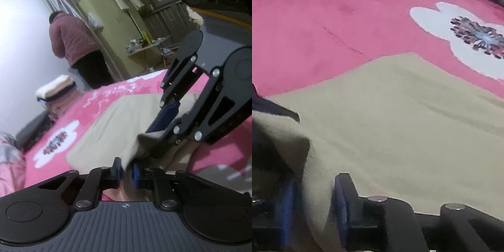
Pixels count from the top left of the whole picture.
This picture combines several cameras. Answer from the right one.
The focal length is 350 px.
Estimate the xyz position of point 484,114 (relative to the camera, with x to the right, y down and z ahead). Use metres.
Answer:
(0.088, -0.008, 0.285)

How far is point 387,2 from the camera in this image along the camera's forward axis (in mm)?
535

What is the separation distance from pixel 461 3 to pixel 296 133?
0.609 metres

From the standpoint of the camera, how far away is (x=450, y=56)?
450 mm

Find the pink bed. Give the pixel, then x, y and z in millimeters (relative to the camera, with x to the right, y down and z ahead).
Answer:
(318, 29), at (-69, -114, 408)

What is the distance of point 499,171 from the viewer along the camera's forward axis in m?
0.245

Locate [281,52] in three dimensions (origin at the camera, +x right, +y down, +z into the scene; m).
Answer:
(-0.098, -0.075, 0.352)

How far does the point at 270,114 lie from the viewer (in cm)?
17.5

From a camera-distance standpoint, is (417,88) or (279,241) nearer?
(279,241)

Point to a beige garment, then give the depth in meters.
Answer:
(437, 134), 0.258 meters

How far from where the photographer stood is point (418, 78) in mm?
305

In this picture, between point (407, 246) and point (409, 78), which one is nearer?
point (407, 246)

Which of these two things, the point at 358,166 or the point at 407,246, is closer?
the point at 407,246

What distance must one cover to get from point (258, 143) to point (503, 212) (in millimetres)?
157

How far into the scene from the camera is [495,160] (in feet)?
0.825

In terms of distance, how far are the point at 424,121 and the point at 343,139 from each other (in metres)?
0.069

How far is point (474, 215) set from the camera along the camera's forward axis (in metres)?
0.091

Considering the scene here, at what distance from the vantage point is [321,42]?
385 millimetres

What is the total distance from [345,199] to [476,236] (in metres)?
0.047
